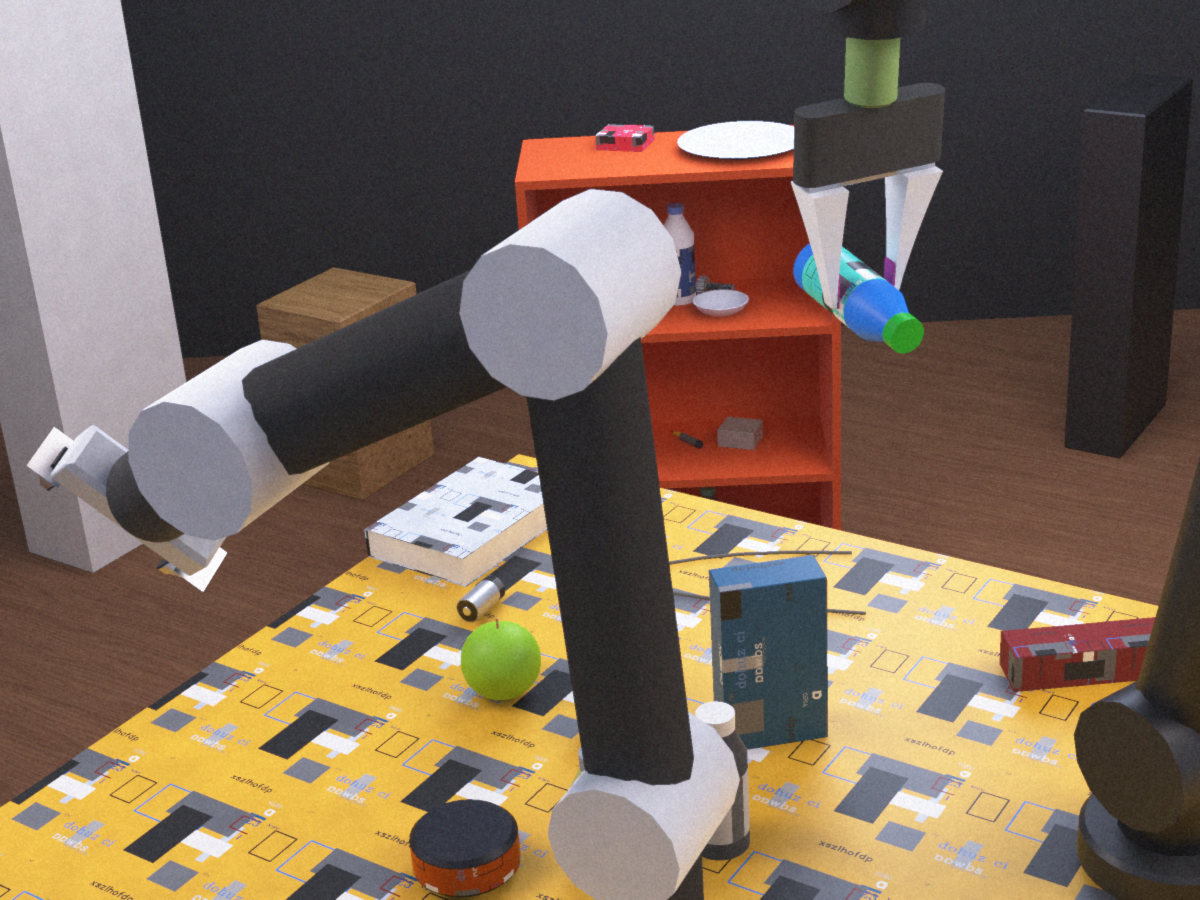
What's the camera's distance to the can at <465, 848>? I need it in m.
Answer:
1.39 metres.
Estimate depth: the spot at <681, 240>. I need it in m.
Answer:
3.25 metres.
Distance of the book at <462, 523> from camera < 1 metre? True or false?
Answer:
False.
